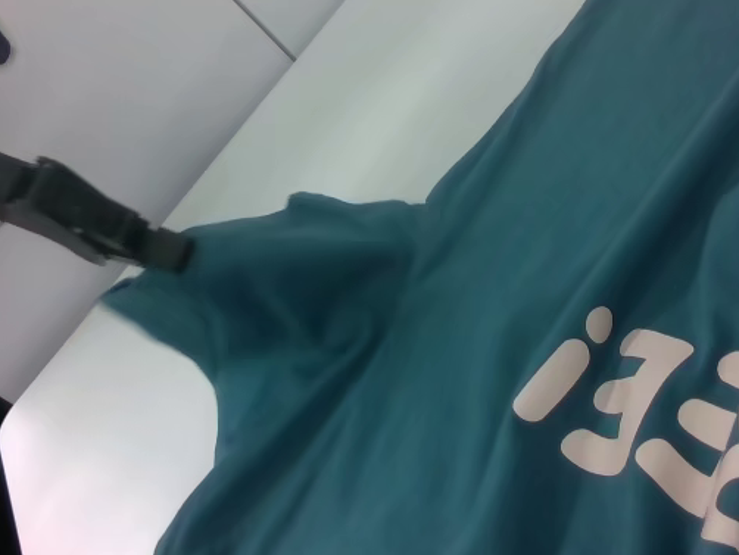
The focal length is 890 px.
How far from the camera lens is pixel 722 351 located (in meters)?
0.294

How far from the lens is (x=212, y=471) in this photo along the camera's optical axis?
0.427m

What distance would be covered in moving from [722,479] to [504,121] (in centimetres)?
26.6

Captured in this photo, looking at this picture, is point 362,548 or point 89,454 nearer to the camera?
point 362,548

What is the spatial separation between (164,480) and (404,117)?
0.271 metres

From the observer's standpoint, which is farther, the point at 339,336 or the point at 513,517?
the point at 339,336

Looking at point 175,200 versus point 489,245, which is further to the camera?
point 175,200

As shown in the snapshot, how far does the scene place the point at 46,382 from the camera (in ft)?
2.502

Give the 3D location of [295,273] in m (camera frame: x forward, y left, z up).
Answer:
(0.435, 0.036, 0.002)

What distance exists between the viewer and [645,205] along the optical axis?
1.096 feet

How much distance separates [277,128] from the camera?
74.2 cm

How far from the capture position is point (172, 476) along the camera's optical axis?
50.9cm

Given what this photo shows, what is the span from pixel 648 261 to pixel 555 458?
0.264 feet

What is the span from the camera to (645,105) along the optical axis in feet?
1.305

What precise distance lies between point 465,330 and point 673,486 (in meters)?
0.132

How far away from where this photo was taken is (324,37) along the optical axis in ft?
2.613

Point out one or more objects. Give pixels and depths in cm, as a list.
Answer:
- sleeve [289, 280]: 43.7 cm

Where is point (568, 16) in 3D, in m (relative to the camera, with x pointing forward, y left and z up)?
(0.509, -0.113, 0.148)
